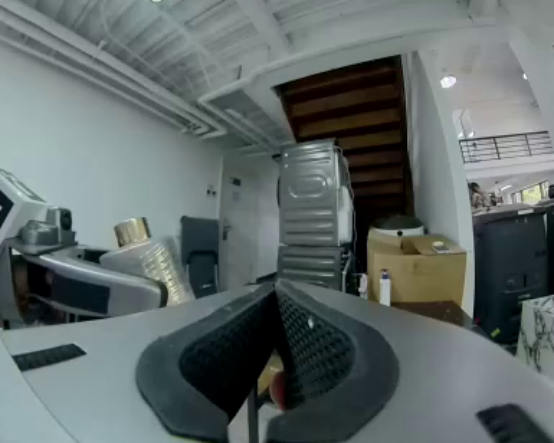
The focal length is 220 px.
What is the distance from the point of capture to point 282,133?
307.4 cm

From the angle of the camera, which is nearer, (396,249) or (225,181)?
(396,249)

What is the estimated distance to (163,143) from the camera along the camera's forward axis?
229.7 centimetres

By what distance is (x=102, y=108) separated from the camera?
1.62 metres

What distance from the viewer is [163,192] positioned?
7.683 ft

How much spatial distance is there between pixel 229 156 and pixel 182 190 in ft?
3.69

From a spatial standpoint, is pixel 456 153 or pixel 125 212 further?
pixel 125 212

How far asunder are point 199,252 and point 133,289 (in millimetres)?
2613

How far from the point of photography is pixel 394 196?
2917mm

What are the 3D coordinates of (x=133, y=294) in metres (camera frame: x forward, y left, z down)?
(0.123, 0.089, 0.049)

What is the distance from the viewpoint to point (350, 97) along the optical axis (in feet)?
6.34

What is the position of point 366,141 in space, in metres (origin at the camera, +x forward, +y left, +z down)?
(2.291, -1.045, -0.895)

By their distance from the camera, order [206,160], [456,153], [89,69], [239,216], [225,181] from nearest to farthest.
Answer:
[456,153] → [89,69] → [206,160] → [225,181] → [239,216]

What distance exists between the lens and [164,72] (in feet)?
6.04

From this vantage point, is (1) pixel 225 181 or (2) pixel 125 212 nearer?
(2) pixel 125 212

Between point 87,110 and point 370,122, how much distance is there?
2.91 m

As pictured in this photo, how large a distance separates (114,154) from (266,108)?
1.73m

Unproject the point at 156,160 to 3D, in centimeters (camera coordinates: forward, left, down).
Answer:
(223.8, 140.7, -66.7)

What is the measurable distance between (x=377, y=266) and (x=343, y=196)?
0.67 meters

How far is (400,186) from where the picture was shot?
2.73 meters

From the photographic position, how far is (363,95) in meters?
1.87

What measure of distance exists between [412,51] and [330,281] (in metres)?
1.95

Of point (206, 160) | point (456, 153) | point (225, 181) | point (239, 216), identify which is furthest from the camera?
point (239, 216)
